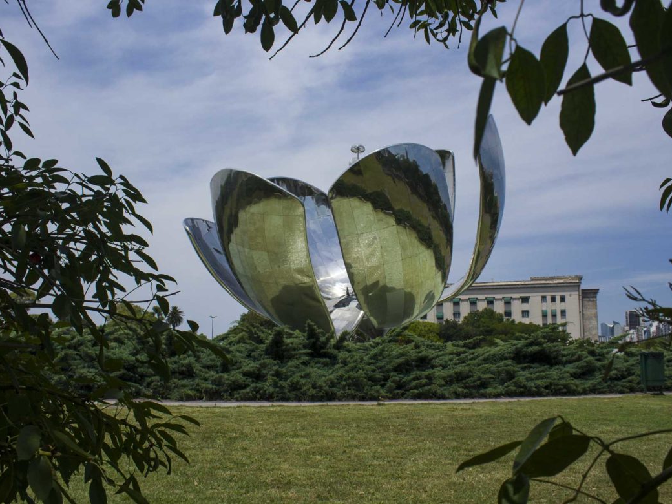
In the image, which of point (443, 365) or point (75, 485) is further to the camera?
point (443, 365)

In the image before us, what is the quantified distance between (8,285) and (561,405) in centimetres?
859

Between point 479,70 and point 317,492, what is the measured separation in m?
4.73

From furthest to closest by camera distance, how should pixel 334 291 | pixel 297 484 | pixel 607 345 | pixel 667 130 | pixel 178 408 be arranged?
pixel 334 291 > pixel 607 345 > pixel 178 408 > pixel 297 484 > pixel 667 130

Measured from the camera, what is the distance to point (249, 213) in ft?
35.0

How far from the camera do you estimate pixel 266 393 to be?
33.9 ft

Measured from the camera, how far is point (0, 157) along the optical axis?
2071mm

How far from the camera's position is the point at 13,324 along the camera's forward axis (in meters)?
2.09

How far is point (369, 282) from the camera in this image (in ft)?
35.2

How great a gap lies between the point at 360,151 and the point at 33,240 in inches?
592

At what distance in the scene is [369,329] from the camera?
1495 cm

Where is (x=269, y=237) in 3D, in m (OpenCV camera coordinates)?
(-1.05, -0.23, 10.77)

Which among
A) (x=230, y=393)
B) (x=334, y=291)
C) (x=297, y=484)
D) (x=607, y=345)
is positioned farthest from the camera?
(x=334, y=291)

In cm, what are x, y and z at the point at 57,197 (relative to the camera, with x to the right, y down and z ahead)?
(-68, -13, 166)

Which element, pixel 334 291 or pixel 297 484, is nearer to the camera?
pixel 297 484

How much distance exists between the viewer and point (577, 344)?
1258 cm

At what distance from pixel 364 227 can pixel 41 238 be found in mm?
8683

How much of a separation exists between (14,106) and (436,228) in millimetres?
8685

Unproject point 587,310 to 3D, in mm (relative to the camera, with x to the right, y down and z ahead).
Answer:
(21899, 5089, 59364)

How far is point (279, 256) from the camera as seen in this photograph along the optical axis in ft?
35.8

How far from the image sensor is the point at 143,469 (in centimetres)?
174

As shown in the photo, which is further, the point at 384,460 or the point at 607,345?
the point at 607,345

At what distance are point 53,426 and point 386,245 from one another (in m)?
8.99
